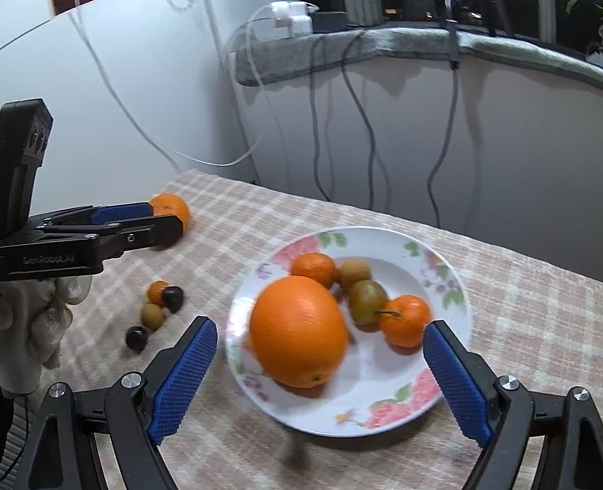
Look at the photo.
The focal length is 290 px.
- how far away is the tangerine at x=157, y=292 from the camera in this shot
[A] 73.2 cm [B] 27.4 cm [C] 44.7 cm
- B
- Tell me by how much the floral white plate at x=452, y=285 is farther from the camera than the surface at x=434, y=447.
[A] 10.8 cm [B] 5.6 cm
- B
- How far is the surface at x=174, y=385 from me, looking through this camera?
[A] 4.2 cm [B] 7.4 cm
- B
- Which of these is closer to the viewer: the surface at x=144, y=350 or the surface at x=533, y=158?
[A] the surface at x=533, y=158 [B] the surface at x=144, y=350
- B
